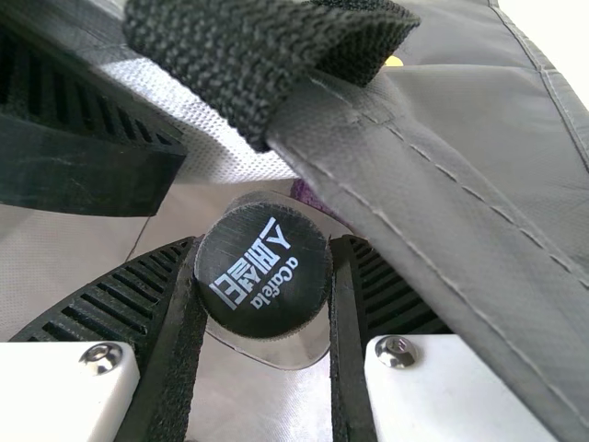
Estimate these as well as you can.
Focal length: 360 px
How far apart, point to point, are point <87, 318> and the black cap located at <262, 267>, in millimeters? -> about 42 mm
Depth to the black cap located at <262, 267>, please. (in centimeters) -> about 9.6 cm
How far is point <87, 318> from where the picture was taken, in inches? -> about 3.1 in
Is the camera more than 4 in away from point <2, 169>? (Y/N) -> N
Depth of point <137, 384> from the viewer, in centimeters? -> about 6.6 cm
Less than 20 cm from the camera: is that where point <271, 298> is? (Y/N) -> Y
